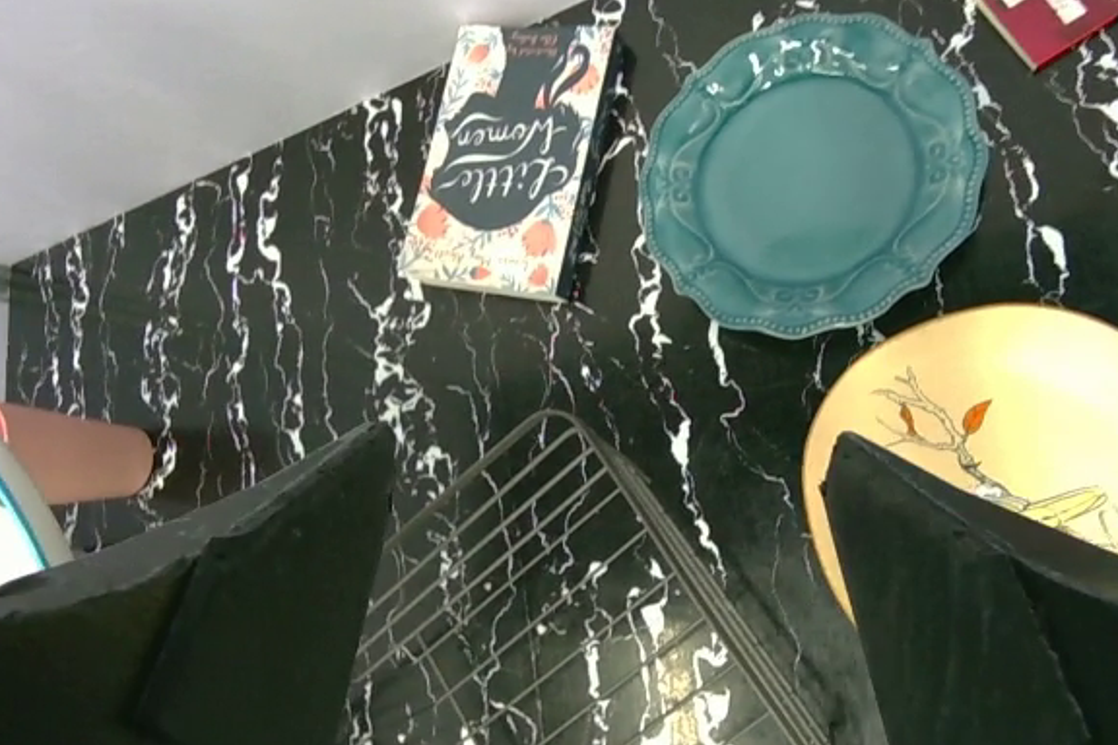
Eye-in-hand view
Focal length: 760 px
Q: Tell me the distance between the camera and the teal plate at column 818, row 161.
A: 0.472 meters.
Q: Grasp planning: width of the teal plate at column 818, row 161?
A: 0.204 meters.
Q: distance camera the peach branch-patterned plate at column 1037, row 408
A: 0.395 meters.
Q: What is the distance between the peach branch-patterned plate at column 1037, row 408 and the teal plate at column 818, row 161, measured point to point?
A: 0.191 meters.
